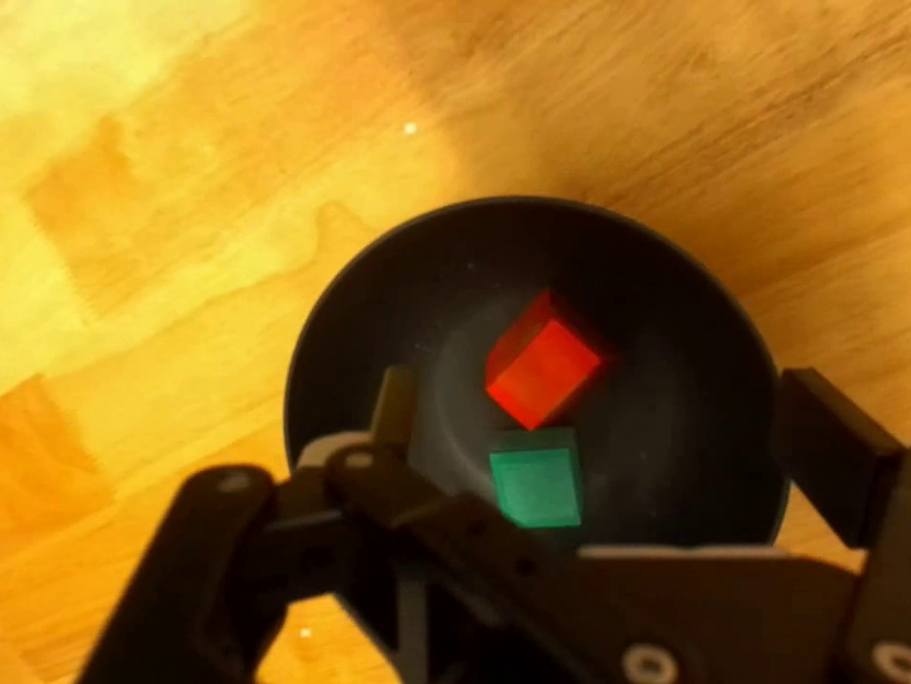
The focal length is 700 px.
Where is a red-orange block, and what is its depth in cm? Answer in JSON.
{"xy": [543, 373], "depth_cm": 24.3}
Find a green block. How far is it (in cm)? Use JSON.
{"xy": [538, 486], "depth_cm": 27.0}
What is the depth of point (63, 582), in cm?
37.3
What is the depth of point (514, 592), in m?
0.080
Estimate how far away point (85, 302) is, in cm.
32.5
